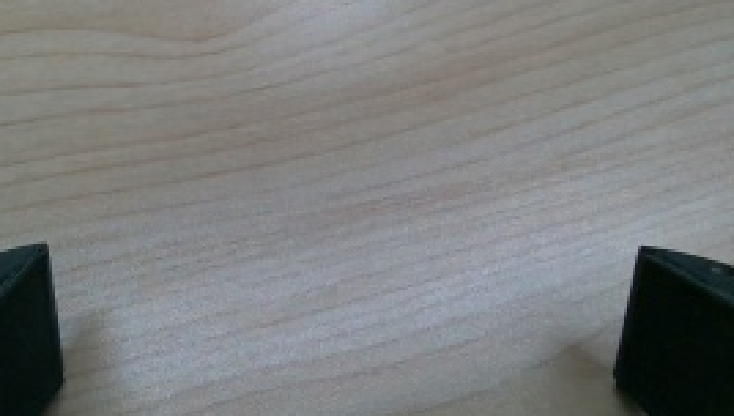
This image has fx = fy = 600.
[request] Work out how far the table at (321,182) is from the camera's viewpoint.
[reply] Its depth is about 0.116 meters.
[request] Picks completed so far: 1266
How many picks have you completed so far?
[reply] 1266 picks.
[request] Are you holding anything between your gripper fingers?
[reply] No, nothing.
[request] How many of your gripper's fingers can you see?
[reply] Two.
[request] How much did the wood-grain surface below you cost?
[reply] I can't tell the price of the wood-grain surface from a photo.
